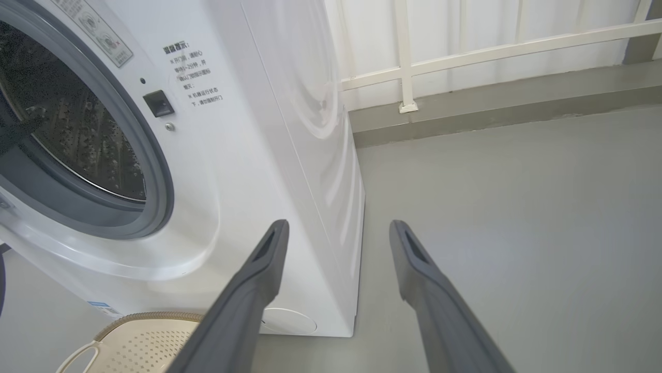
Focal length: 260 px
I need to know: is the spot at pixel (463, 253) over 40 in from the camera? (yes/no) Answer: no
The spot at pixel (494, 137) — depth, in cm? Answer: Roughly 85 cm.
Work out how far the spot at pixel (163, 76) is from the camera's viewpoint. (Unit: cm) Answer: 19 cm.
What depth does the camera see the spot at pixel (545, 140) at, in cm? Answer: 77 cm or so.
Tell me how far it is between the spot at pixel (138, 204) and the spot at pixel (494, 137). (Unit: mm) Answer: Estimated: 998 mm.
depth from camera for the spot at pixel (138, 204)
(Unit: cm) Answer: 42 cm, roughly.
